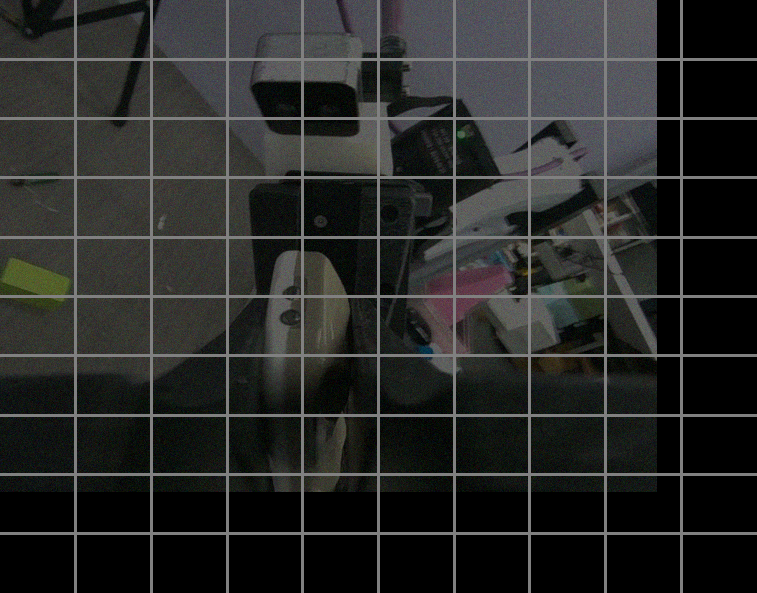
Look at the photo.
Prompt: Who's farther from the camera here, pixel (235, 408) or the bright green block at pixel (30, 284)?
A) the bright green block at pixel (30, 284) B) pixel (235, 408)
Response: A) the bright green block at pixel (30, 284)

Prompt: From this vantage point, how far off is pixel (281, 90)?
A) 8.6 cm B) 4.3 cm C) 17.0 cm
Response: C) 17.0 cm

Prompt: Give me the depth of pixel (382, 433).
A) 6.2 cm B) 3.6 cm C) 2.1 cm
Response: A) 6.2 cm

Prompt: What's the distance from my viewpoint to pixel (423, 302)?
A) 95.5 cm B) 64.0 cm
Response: A) 95.5 cm

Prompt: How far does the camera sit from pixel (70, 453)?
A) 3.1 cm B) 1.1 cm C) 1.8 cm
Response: A) 3.1 cm

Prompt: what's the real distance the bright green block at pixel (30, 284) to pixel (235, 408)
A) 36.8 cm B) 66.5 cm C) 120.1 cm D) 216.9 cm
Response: A) 36.8 cm

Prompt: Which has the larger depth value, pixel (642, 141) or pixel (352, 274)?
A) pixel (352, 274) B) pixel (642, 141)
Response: B) pixel (642, 141)

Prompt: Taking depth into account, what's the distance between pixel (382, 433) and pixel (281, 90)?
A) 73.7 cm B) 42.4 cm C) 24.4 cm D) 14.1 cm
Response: D) 14.1 cm

